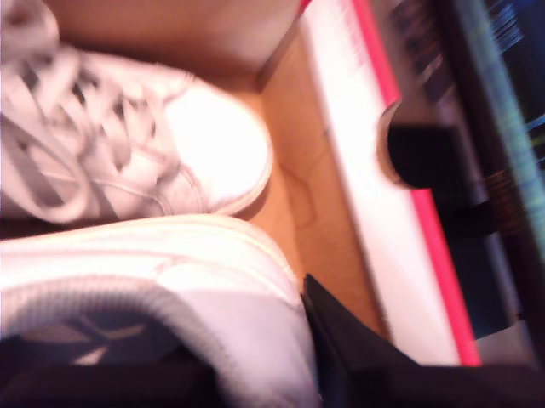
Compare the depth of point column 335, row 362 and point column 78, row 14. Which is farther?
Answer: Point column 78, row 14.
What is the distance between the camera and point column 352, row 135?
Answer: Maybe 19.7 cm.
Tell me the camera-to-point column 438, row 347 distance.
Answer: I'd estimate 15.7 cm.
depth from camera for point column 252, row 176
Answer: That's 21.2 cm.
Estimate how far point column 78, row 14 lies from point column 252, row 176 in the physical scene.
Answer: About 11.2 cm, straight-line.
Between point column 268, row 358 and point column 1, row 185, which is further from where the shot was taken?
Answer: Point column 1, row 185.
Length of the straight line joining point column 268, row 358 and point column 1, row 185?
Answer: That's roughly 11.4 cm.
